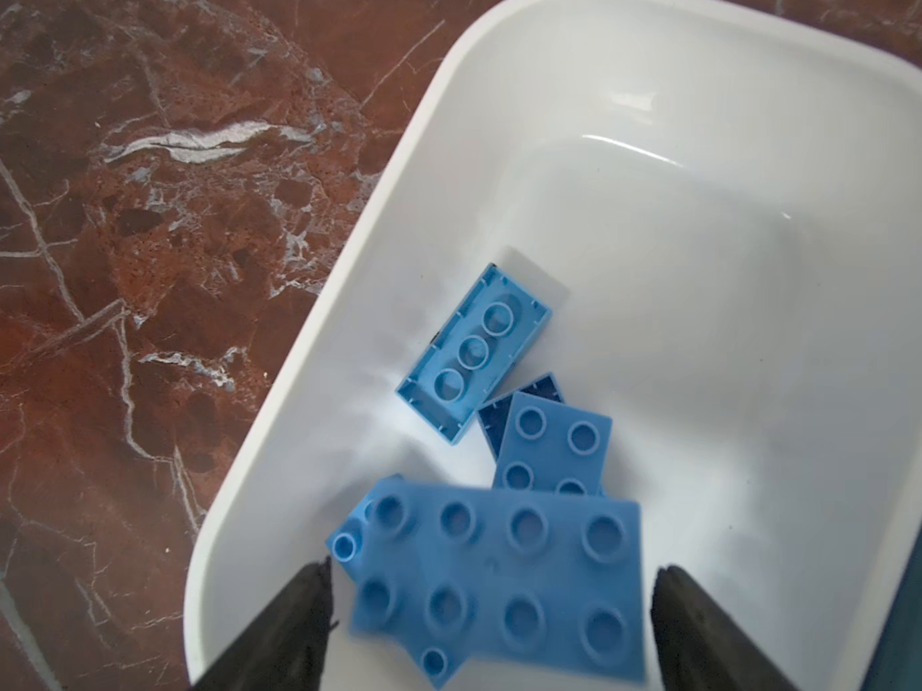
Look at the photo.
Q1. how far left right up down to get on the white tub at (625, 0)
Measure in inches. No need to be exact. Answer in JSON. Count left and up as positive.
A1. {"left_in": -2, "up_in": 4}

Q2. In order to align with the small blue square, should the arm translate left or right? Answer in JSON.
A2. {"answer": "right"}

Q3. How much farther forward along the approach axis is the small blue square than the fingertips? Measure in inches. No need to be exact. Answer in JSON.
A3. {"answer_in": 2}

